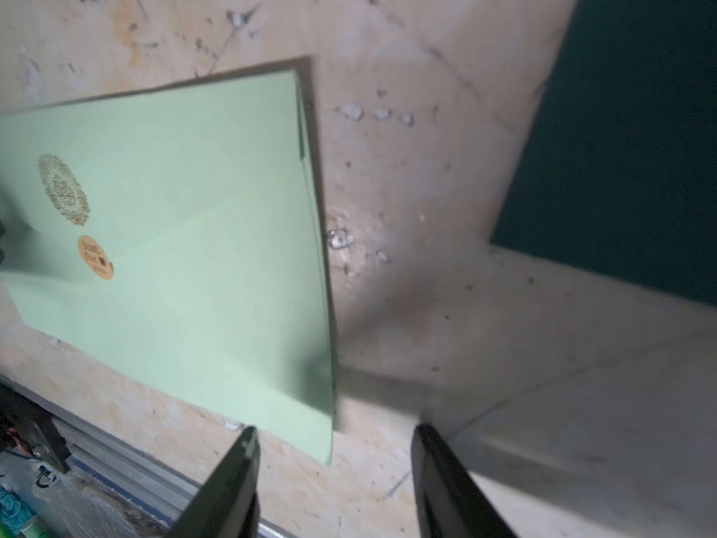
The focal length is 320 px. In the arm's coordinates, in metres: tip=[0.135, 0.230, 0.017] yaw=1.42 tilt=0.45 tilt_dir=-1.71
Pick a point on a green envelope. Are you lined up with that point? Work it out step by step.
Green envelope: at (188, 289)
Going straight down, the gripper lands at: (343, 410)
Error right in the picture ~ -0.061 m
Error up in the picture ~ 0.029 m
Picture right, in the arm's axes = (cos(yaw), sin(yaw)) = (cos(1.42), sin(1.42)) = (0.150, 0.989)
Picture up, in the arm's axes = (-sin(yaw), cos(yaw)) = (-0.989, 0.150)
Move = error right * picture right + error up * picture up = -0.061 * (0.150, 0.989) + 0.029 * (-0.989, 0.150) = (-0.038, -0.056) m
Goal = tip + move = (0.135, 0.230) + (-0.038, -0.056) = (0.097, 0.174) m
Length of the move = sqrt((-0.038)**2 + (-0.056)**2) = 0.068 m
Lined up (within 0.02 m)? 0.068 >= 0.02, so no
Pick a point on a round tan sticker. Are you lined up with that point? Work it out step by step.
Round tan sticker: at (94, 256)
Going straight down, the gripper lands at: (343, 410)
Error right in the picture ~ -0.114 m
Error up in the picture ~ 0.030 m
Picture right, in the arm's axes = (cos(yaw), sin(yaw)) = (cos(1.42), sin(1.42)) = (0.150, 0.989)
Picture up, in the arm's axes = (-sin(yaw), cos(yaw)) = (-0.989, 0.150)
Move = error right * picture right + error up * picture up = -0.114 * (0.150, 0.989) + 0.030 * (-0.989, 0.150) = (-0.047, -0.108) m
Goal = tip + move = (0.135, 0.230) + (-0.047, -0.108) = (0.088, 0.122) m
Length of the move = sqrt((-0.047)**2 + (-0.108)**2) = 0.118 m
Lined up (within 0.02 m)? 0.118 >= 0.02, so no
